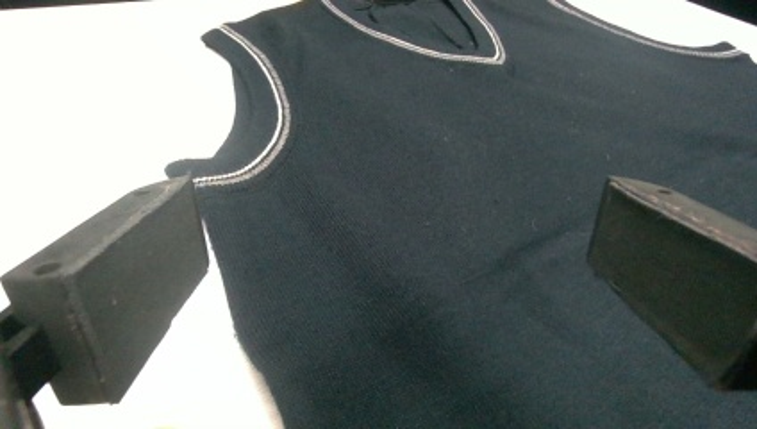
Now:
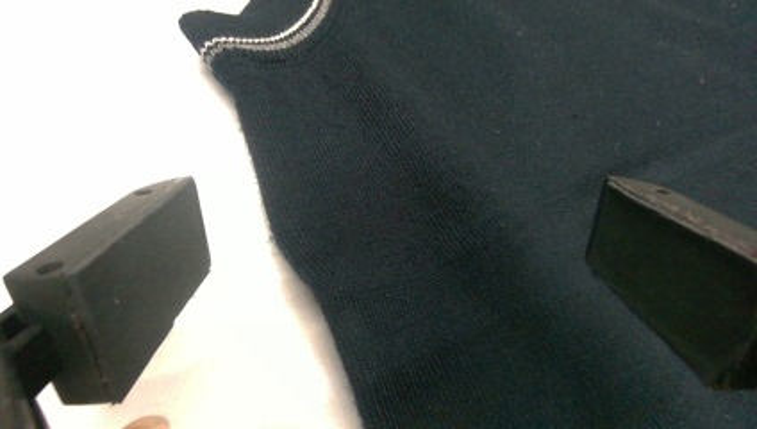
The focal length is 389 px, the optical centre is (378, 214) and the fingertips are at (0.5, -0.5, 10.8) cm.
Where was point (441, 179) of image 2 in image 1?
[374, 270]
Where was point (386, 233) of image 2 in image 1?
[331, 320]
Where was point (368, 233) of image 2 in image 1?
[315, 322]
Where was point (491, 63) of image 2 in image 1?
[423, 166]
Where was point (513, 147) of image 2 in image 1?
[441, 235]
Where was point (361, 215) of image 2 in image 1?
[310, 308]
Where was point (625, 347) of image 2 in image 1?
[537, 399]
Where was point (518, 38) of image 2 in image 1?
[445, 142]
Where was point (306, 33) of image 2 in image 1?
[266, 163]
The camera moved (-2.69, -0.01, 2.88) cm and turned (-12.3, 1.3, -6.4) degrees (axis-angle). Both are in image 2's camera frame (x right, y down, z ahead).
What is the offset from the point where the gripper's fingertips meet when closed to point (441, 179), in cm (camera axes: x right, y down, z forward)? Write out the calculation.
Same point in image 1: (374, 270)
Lens distortion: small
Corrected for the turn = (374, 270) rotated by (12.3, -1.3, 6.4) degrees = (364, 185)
Parallax in x = 364 − 441 = -77 px
Pixels from centre = 364 − 378 = -14 px
Depth = (focal length × move right − pixels from centre × move ahead) / parallax = (389 × (-2.69) − (-14) × 2.88) / (-77) = (-1046.41 − (-40.32)) / (-77) = -1006.09 / (-77) = 13.1 cm
Right of the camera = (x − centre x) × depth / focal length = (441 − 378) × 13.1 / 389 = 2.1 cm
Down from the camera = (y − centre y) × depth / focal length = (179 − 214) × 13.1 / 389 = -1.2 cm
From the fingertips = (right, down, depth) − fingertips = (2.1, -1.2, 13.1) − (0.5, -0.5, 10.8) = (1.6, -0.7, 2.3) cm
Would closing now pinch that exact spot? no
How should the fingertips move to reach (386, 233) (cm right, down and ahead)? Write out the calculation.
Same point in image 1: (331, 320)
Lens distortion: small
Corrected for the turn = (331, 320) rotated by (12.3, -1.3, 6.4) degrees = (317, 228)
Parallax in x = 317 − 386 = -69 px
Pixels from centre = 317 − 378 = -61 px
Depth = (focal length × move right − pixels from centre × move ahead) / parallax = (389 × (-2.69) − (-61) × 2.88) / (-69) = (-1046.41 − (-175.68)) / (-69) = -870.73 / (-69) = 12.6 cm
Right of the camera = (x − centre x) × depth / focal length = (386 − 378) × 12.6 / 389 = 0.3 cm
Down from the camera = (y − centre y) × depth / focal length = (233 − 214) × 12.6 / 389 = 0.6 cm
From the fingertips = (right, down, depth) − fingertips = (0.3, 0.6, 12.6) − (0.5, -0.5, 10.8) = (-0.2, 1.1, 1.8) cm
Would closing now pinch that exact spot? no
